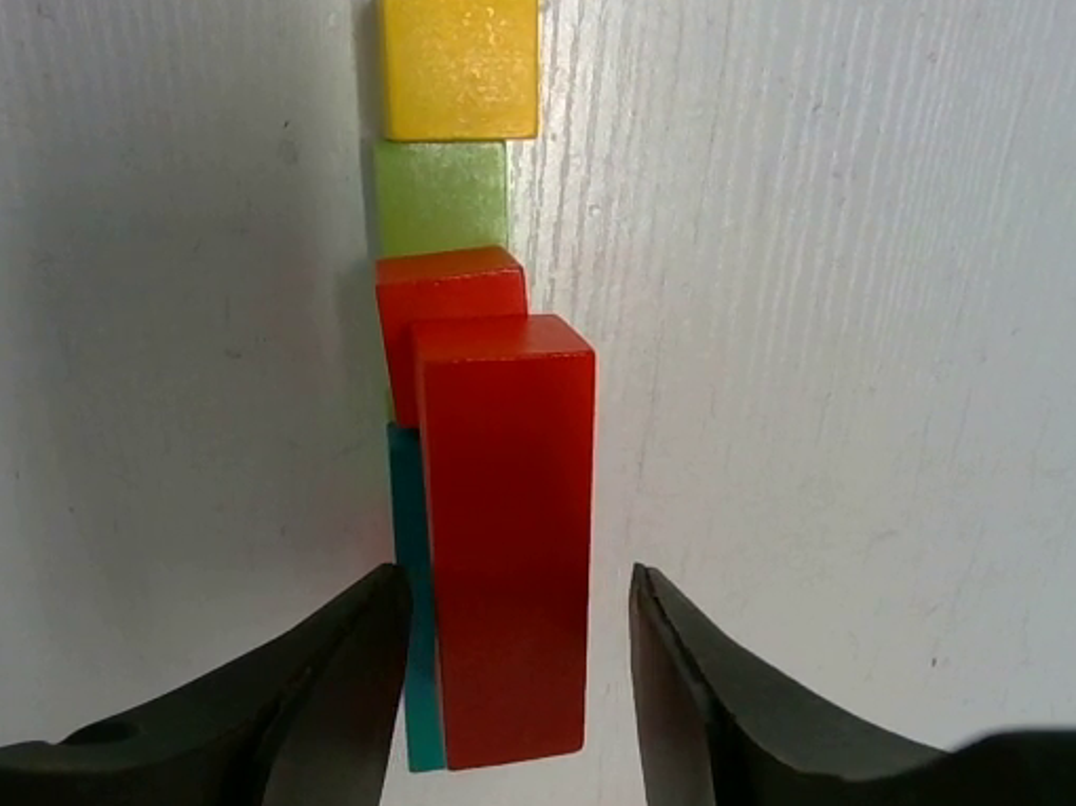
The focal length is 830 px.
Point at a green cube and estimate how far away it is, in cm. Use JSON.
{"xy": [437, 193], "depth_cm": 15.2}
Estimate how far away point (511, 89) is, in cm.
13.8
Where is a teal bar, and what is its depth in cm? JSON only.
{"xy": [406, 543], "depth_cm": 15.3}
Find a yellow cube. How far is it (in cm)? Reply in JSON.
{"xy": [460, 34], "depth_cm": 13.3}
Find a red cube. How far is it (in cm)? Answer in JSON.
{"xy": [503, 382], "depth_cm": 11.9}
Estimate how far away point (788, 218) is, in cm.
18.2
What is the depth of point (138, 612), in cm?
18.7
